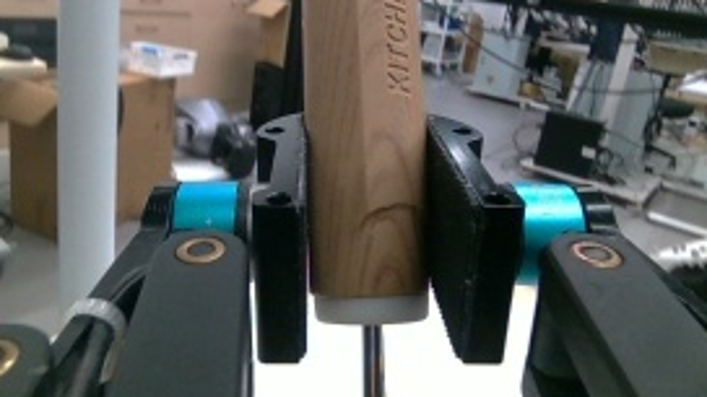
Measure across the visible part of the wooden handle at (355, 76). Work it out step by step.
Physical span ≈ 1.8 cm
Edges: (304, 77), (418, 75)
Apparent span = sqrt((418 - 304)^2 + (77 - 75)^2) = 114 px
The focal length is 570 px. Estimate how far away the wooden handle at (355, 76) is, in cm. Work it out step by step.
Depth = focal length * physical span / apparent span = 570 * 1.8 / 114 = 9.0 cm
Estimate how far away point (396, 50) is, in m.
0.088
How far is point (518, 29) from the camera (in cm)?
518.6
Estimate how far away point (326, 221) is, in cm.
8.2
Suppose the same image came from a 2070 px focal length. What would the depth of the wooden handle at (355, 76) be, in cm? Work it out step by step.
Depth = focal length * physical span / apparent span = 2070 * 1.8 / 114 = 32.7 cm
